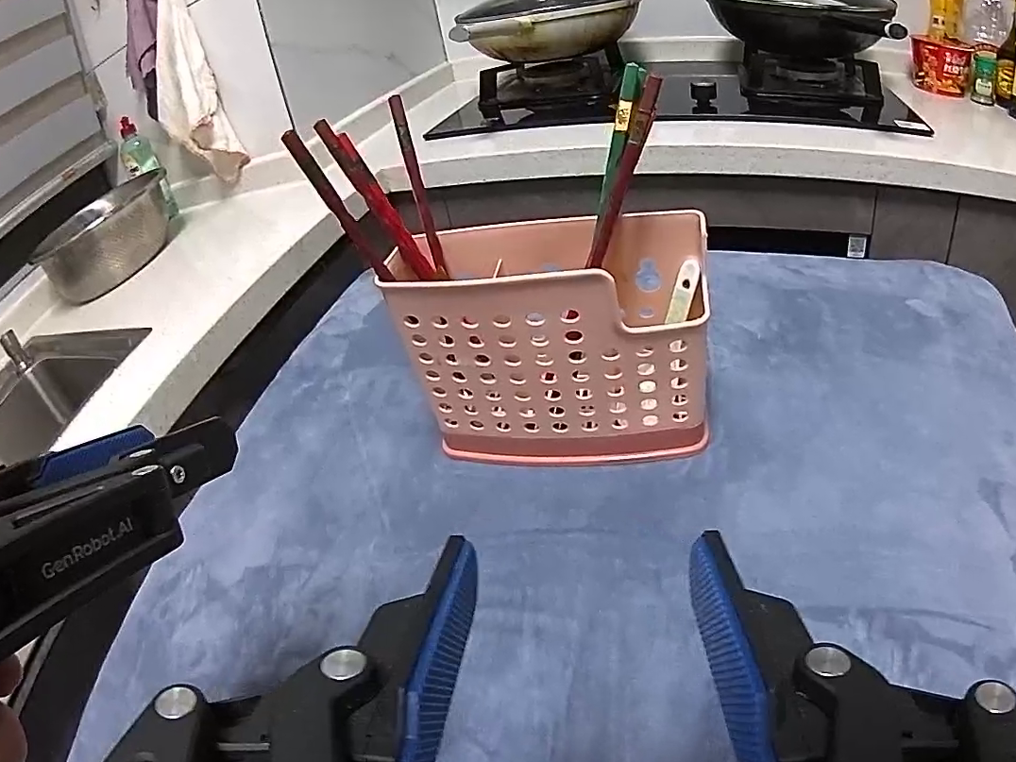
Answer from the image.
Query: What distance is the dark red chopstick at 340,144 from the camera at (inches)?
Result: Around 12 in.
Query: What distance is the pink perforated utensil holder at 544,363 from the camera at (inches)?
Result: Around 13 in.
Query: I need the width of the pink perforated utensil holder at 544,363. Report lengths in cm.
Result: Around 18 cm.
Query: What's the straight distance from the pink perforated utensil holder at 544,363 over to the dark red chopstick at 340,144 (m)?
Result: Around 0.18 m.
